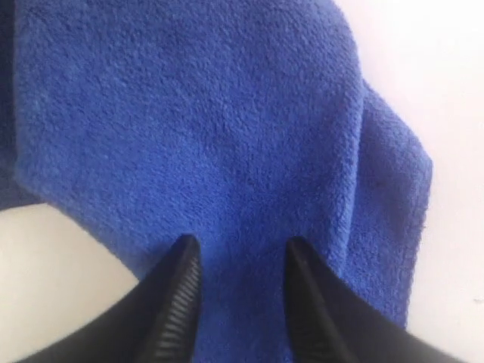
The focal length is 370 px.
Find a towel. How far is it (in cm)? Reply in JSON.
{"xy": [228, 113], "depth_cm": 12.6}
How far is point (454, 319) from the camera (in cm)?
15.2
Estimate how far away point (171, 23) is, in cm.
12.0
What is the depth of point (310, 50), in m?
0.118
